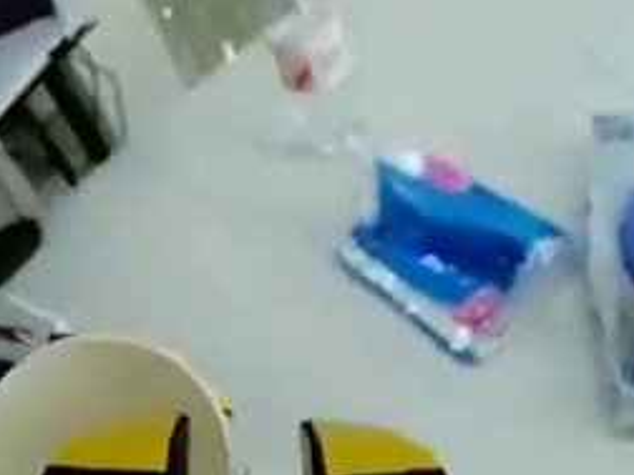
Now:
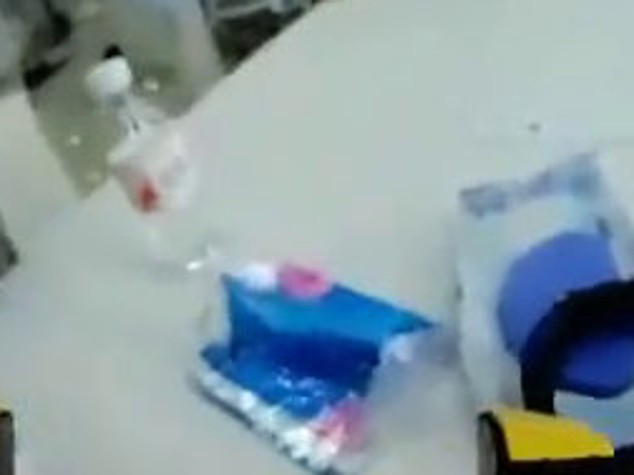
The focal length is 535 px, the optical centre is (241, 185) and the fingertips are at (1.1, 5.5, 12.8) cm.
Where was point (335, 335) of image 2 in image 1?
[485, 229]
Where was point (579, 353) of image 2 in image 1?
out of view
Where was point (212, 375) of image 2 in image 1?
[358, 254]
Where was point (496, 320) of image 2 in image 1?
[618, 240]
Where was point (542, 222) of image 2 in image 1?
out of view
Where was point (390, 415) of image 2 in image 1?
[522, 311]
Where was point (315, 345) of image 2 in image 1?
[463, 236]
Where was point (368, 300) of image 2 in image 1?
[506, 203]
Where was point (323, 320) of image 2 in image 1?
[472, 214]
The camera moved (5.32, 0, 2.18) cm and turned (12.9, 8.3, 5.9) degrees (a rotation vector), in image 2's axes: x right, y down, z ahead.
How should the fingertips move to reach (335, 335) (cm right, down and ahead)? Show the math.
In image 1: (485, 229)
Lens distortion: too large to triangulate
Depth by eye ≈ 25.5 cm
Right of the camera ≈ 4.7 cm
Down from the camera ≈ 7.5 cm
Offset = (right, down, depth) − fingertips = (4.7, 7.5, 25.5) − (1.1, 5.5, 12.8) = (3.6, 2.0, 12.7) cm
Is that point where the fingertips would close? no
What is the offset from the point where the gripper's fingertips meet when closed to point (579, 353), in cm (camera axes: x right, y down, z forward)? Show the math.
In image 1: out of view, so can't triangulate
Depth by eye ≈ 20.3 cm
Right of the camera ≈ 15.7 cm
Down from the camera ≈ 7.8 cm
Offset = (right, down, depth) − fingertips = (15.7, 7.8, 20.3) − (1.1, 5.5, 12.8) = (14.6, 2.3, 7.5) cm
Is that point where the fingertips would close? no
